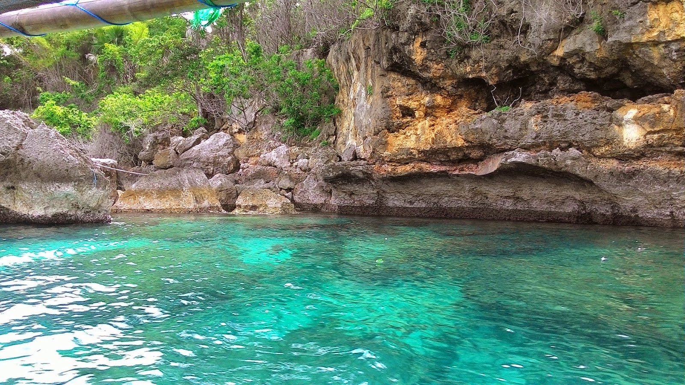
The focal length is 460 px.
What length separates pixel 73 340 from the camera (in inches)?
142

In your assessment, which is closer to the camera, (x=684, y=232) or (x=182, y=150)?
(x=684, y=232)

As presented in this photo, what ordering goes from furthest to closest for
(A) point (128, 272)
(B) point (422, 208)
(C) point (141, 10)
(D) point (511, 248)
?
(B) point (422, 208)
(D) point (511, 248)
(A) point (128, 272)
(C) point (141, 10)

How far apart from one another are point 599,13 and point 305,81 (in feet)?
31.0

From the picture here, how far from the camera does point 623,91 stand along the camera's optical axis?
405 inches

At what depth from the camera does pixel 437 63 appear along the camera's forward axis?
11531 mm

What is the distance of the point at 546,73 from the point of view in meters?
10.9

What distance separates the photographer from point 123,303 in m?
4.59

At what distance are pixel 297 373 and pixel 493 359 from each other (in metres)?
1.45

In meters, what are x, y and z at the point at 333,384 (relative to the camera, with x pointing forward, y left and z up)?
(2.98, 0.06, -1.24)

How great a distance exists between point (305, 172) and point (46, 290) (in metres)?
10.3

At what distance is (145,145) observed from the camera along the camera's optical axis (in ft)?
60.0

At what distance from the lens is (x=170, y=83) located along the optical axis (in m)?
19.5

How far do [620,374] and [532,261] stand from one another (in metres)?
3.60

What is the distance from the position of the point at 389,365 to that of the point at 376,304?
1473 millimetres

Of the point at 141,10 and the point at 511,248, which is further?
the point at 511,248

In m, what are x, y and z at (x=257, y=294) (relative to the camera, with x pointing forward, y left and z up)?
(5.08, 0.94, -1.13)

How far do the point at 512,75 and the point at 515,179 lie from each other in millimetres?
2505

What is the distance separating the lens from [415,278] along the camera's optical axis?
5781mm

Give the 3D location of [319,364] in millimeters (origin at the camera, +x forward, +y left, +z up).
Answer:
(3266, 166, -1221)

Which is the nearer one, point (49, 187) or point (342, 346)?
point (342, 346)

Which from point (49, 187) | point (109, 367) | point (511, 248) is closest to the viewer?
point (109, 367)

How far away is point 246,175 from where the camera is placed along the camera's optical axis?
1541 cm
